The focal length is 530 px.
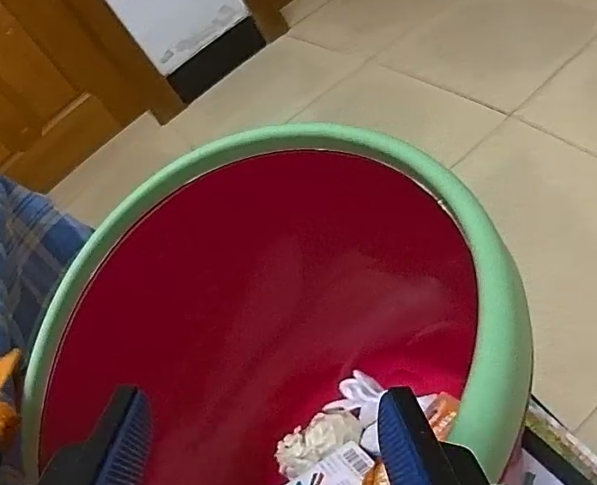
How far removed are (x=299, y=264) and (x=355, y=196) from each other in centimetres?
7.5

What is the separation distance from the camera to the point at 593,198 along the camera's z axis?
778 mm

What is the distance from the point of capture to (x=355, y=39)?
4.792 ft

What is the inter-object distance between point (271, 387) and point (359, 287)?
0.113m

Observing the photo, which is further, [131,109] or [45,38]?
[131,109]

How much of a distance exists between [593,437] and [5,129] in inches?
72.18

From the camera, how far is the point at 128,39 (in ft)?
4.797

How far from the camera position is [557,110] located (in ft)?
3.075

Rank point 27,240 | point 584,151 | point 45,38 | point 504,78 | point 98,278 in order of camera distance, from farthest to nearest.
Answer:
point 45,38, point 504,78, point 584,151, point 27,240, point 98,278

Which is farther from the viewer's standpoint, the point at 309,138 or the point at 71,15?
the point at 71,15

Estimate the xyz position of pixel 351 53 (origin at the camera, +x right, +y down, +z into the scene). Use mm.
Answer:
(151, -528, 1418)

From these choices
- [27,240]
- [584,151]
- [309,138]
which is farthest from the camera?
[584,151]

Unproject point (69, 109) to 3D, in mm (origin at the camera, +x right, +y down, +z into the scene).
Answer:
(-781, -465, 1670)

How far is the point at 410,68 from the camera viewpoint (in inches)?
48.93

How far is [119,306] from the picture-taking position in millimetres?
293

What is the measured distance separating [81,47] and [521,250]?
1492 mm

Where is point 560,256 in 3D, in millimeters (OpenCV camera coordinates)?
(403, 18, 745)

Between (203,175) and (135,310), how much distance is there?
0.296 ft

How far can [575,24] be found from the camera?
1083mm

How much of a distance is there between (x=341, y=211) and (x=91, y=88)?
166.1 cm

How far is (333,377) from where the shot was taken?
411 mm

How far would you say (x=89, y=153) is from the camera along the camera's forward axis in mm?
1782

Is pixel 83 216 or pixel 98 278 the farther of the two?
pixel 83 216
